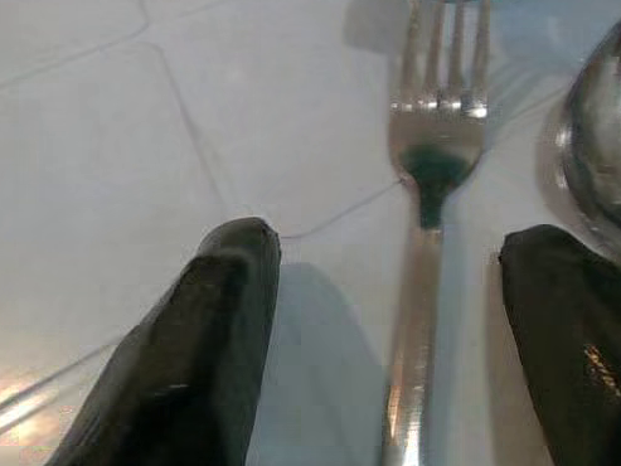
What's the distance to the surface at (500, 296) from the camera position? Answer: 0.100 metres
How much distance separates the camera from the fork located at (432, 163)? Answer: 0.118 metres
How far does the camera sit from the surface at (578, 382)? Answer: 0.066 metres
How far away from the viewer does the surface at (239, 295) sit? Answer: 0.076 metres
Could you estimate how far the surface at (470, 447) is from the camera? Answer: 0.084 metres
Compute the depth of the surface at (352, 285) in camera coordinates. Answer: 0.106 metres
How far does the camera sit from the surface at (403, 432)? Answer: 0.086 metres
